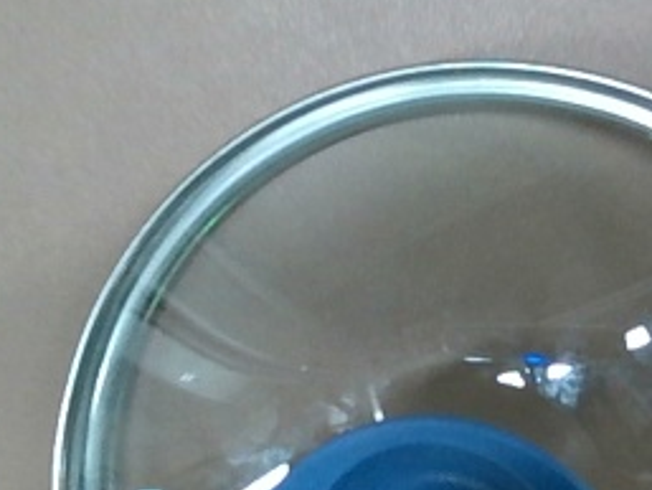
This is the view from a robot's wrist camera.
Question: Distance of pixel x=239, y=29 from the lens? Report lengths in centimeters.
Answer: 19.8

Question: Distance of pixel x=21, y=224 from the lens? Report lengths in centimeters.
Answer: 21.3

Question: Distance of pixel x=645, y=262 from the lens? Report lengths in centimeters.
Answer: 18.3

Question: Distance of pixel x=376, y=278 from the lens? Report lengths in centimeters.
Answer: 19.3

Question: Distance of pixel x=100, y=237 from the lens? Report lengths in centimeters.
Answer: 21.1

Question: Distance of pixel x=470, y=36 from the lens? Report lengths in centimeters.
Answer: 19.0

